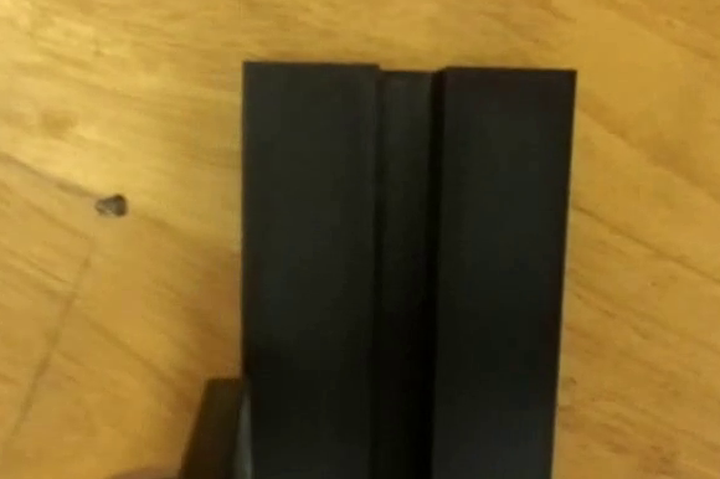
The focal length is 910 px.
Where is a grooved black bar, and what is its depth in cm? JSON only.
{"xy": [504, 104], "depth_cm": 17.6}
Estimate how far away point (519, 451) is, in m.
0.188
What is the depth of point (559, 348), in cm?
18.6
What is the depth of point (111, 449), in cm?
19.5
